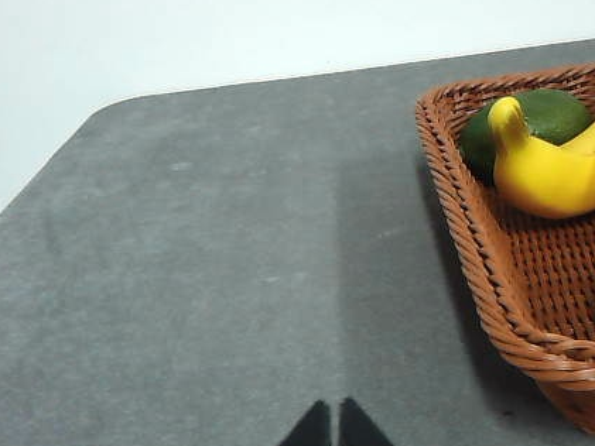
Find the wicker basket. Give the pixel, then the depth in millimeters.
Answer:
(537, 349), 206 millimeters

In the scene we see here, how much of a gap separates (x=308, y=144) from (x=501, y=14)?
291 millimetres

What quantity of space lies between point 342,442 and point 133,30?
672 millimetres

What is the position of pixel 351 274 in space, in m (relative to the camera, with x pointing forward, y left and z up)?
(0.370, -0.031, -0.030)

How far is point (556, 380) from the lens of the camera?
201mm

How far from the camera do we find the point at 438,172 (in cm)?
33.1

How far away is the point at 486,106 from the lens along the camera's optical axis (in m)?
0.41

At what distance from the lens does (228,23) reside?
699 millimetres

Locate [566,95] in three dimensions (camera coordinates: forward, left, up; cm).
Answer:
(39.2, -16.5, 7.9)

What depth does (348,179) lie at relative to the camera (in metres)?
0.48

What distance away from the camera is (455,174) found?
0.32 meters

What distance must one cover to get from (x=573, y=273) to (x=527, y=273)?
0.87 inches

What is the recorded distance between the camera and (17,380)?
0.33 meters

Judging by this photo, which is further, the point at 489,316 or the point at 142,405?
the point at 142,405

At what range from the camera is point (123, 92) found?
73.8 centimetres

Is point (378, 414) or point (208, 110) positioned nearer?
point (378, 414)

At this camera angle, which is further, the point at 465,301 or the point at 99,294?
the point at 99,294

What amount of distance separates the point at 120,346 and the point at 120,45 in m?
0.46
